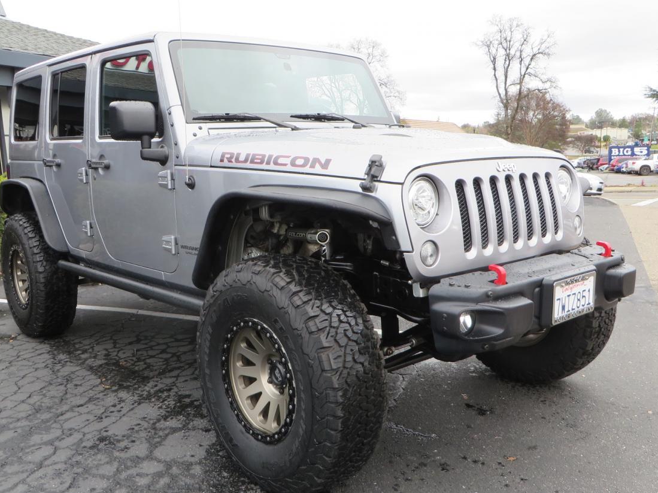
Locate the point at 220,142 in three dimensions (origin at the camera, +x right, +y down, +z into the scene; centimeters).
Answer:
(-55, -52, 307)

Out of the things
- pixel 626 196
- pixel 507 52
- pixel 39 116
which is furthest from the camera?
pixel 507 52

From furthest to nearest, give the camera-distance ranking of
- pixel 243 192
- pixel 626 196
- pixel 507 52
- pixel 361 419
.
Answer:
pixel 507 52, pixel 626 196, pixel 243 192, pixel 361 419

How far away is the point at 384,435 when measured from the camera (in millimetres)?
3282

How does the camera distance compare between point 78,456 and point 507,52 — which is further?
point 507,52

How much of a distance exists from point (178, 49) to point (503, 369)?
2787mm

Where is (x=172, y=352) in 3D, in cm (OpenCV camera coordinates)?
(-122, 83, 470)

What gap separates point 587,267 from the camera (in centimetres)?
268

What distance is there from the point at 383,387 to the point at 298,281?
0.55m

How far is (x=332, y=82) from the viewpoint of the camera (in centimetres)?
404

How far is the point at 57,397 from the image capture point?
150 inches

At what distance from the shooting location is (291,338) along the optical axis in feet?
7.83

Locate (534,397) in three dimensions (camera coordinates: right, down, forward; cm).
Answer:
(126, 93, 373)

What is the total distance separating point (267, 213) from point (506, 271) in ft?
3.68

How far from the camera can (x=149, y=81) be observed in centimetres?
347

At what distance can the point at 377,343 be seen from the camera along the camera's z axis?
2.42 meters

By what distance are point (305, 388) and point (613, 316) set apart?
2.06 m

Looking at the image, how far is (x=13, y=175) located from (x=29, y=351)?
1498 mm

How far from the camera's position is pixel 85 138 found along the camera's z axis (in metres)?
4.05

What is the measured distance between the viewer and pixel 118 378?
4164mm

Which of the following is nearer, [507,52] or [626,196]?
[626,196]

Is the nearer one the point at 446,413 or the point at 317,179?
the point at 317,179

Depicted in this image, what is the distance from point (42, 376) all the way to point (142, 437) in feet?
4.42
